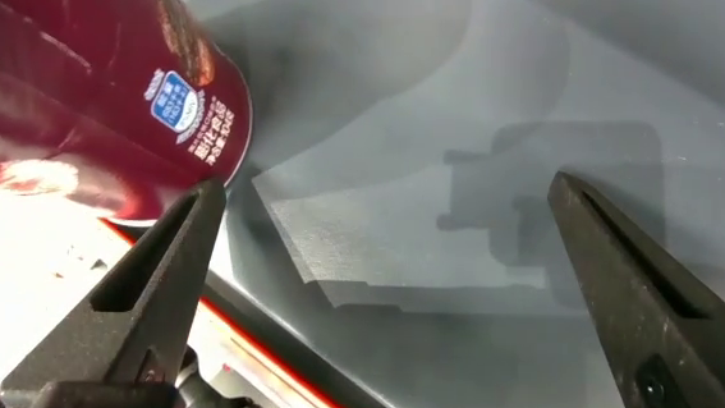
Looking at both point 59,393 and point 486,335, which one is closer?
point 59,393

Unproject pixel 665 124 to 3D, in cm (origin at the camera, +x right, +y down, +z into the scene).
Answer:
(9.8, -2.6, 13.8)

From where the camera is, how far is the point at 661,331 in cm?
7.8

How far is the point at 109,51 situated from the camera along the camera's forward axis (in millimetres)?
79

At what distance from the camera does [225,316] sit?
13.2cm

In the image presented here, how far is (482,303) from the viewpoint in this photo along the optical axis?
128 millimetres

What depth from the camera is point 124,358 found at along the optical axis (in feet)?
0.227

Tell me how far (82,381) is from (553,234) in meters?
0.124

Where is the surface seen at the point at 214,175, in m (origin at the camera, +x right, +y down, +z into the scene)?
(-0.045, -0.009, 0.128)

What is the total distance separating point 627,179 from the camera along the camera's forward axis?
135 mm

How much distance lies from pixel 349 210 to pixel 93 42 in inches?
3.20

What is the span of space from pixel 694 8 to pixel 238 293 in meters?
0.179

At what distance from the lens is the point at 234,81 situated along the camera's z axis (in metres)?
0.132

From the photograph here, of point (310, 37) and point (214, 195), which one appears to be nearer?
point (214, 195)

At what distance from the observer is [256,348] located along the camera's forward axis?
12.8 cm

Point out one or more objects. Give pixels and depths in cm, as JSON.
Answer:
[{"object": "shelf", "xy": [481, 308], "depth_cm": 12.8}, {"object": "maroon chip can", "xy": [85, 90], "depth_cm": 7.8}]

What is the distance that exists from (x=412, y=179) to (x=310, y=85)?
4.8cm

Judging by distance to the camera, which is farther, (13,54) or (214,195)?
(214,195)
